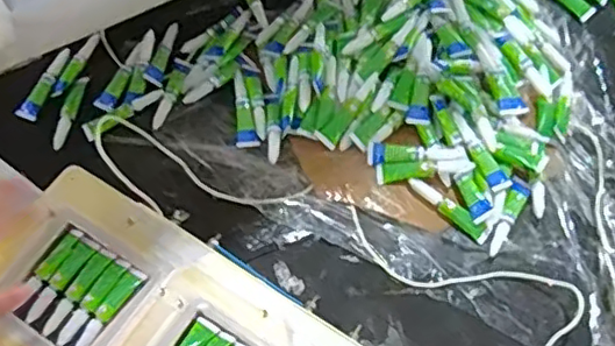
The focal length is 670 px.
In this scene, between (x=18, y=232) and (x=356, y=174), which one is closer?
(x=18, y=232)

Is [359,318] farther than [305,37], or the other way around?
[305,37]

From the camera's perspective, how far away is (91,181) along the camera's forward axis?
559 mm

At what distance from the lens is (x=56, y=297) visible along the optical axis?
0.51 m

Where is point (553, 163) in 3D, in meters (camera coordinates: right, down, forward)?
(0.220, -0.006, 0.634)

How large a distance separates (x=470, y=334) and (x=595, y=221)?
0.526ft

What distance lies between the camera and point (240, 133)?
635 mm

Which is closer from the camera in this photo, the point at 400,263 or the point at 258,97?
the point at 400,263

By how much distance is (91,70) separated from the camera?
0.66m

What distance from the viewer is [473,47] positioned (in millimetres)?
672

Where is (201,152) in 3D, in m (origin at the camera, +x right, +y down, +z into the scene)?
(-0.100, -0.018, 0.623)

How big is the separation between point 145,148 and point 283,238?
6.08 inches

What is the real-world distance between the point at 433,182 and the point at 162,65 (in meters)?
0.28

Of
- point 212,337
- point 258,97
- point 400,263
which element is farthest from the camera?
point 258,97

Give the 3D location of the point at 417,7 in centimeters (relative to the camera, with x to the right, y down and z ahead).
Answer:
(10.3, -15.6, 68.1)

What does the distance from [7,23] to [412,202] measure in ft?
1.18

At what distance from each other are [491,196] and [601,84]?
0.18 meters

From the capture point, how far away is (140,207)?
1.816ft

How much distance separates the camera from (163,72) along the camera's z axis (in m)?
0.66

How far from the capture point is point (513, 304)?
0.57 meters

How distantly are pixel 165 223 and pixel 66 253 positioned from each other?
84mm

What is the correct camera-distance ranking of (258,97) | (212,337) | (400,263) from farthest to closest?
(258,97), (400,263), (212,337)

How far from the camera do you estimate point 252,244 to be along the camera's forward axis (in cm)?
58.7
